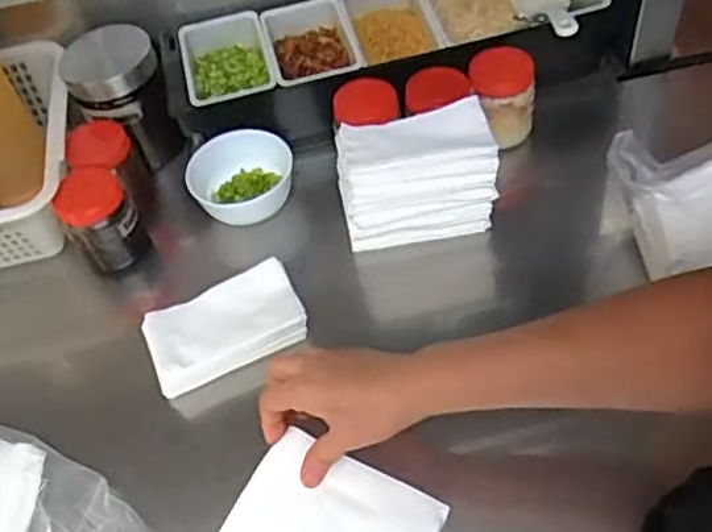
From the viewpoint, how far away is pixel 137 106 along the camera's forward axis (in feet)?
2.474

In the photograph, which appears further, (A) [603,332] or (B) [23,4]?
(B) [23,4]

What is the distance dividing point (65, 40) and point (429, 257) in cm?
50.3

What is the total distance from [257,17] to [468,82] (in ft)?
0.835

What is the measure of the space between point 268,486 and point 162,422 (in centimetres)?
12.3

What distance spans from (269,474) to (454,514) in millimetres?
146

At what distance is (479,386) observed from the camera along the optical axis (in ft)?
1.607

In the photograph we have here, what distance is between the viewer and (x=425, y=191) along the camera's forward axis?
659 mm

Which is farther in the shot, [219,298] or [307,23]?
[307,23]

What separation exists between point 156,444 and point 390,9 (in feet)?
1.712

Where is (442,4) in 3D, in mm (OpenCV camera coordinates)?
(94, -284, 802)

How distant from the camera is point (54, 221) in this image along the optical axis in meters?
0.702

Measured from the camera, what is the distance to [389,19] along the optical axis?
824 mm

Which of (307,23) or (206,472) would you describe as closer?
(206,472)

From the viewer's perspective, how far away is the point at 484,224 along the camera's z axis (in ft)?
2.318

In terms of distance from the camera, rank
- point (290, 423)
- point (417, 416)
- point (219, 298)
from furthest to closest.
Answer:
point (219, 298), point (290, 423), point (417, 416)

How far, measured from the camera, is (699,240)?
1.947ft

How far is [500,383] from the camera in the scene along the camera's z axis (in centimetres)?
48.6

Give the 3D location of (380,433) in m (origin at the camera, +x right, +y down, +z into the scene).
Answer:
(0.017, 0.119, 0.523)

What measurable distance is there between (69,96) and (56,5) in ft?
0.505

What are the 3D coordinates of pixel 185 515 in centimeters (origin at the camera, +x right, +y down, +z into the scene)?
(-13.1, 19.1, 56.6)

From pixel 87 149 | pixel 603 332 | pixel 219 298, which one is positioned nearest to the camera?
pixel 603 332

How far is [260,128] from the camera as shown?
76.5 centimetres
